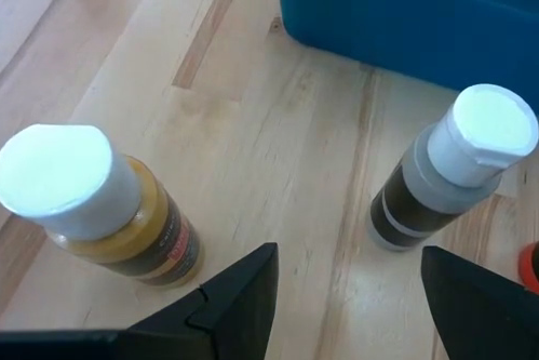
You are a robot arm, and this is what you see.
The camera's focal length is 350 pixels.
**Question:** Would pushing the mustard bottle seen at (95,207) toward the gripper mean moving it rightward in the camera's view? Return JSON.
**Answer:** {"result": "yes"}

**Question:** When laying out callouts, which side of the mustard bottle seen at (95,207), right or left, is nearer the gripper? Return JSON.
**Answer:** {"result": "right"}

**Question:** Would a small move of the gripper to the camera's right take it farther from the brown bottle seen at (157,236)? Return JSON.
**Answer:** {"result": "yes"}

